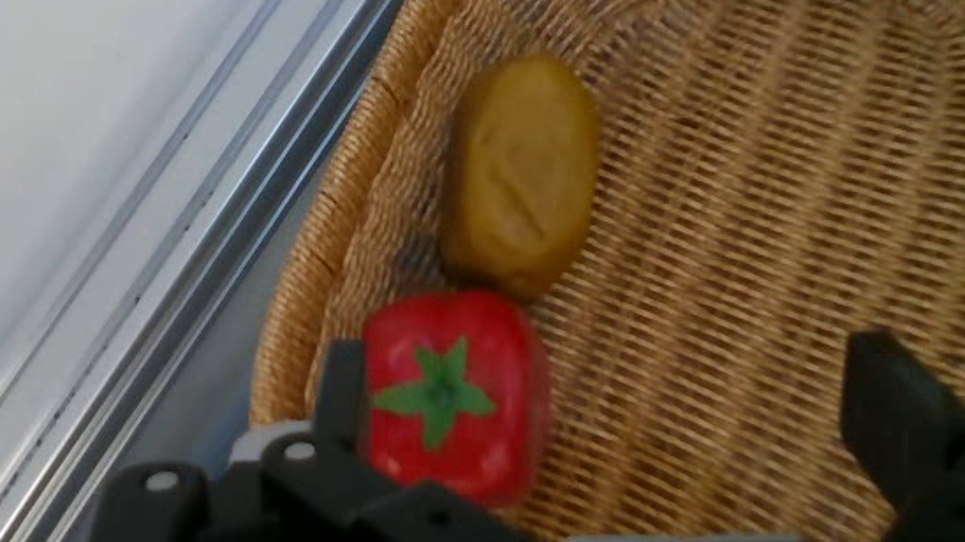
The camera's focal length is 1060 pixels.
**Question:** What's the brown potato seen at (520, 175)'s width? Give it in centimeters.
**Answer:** 5.4 centimeters.

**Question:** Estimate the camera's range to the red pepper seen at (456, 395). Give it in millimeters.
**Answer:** 350 millimeters.

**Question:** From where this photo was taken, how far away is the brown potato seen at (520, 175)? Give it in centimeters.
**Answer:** 37.3 centimeters.

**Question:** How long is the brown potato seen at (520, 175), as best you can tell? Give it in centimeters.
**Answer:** 9.0 centimeters.

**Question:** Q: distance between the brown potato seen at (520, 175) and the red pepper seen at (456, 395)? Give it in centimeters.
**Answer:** 8.0 centimeters.

